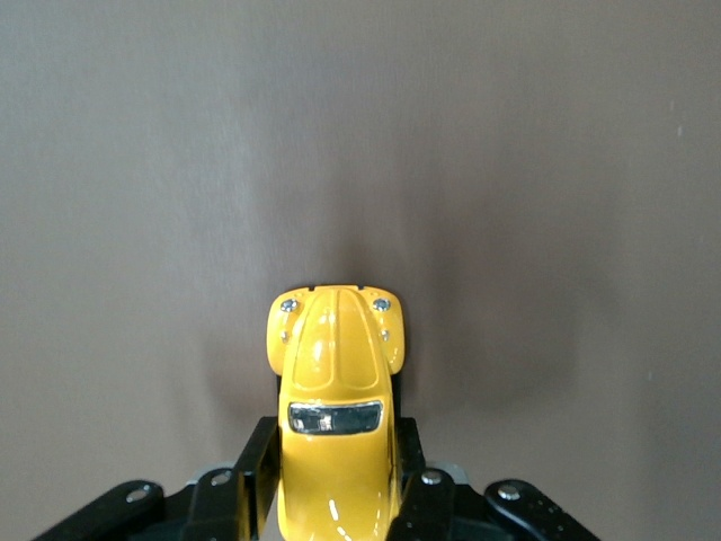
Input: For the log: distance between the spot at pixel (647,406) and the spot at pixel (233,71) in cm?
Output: 20.4 cm
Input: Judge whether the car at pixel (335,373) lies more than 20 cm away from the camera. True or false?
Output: false
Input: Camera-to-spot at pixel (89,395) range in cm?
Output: 16.8 cm
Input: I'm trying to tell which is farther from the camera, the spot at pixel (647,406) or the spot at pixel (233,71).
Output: the spot at pixel (647,406)
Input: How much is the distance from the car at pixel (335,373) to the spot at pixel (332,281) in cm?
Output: 3.7 cm
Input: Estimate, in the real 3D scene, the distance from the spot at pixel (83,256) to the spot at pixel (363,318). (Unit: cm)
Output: 10.6 cm
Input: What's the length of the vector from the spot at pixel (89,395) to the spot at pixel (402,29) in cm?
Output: 17.9 cm
